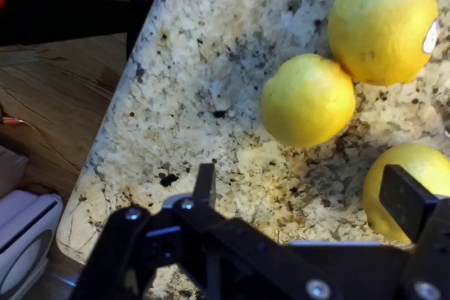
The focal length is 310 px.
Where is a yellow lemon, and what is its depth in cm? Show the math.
Pixel: (308, 100)
Endpoints: (273, 135), (340, 68)
Apparent span = √((340 - 273)² + (135 - 68)²) = 95 px
True span ≈ 6.1 cm
Distance from the camera = focal length · true span / apparent span = 310 · 6.1 / 95 = 19.9 cm
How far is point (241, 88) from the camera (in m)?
0.245
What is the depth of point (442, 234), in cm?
9.3
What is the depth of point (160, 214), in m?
0.117
